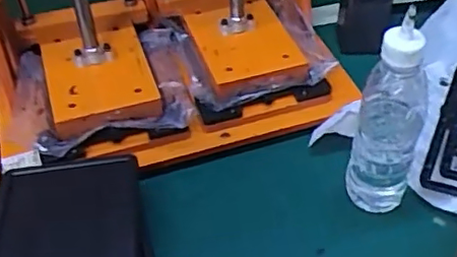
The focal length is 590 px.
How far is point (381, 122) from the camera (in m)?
0.50
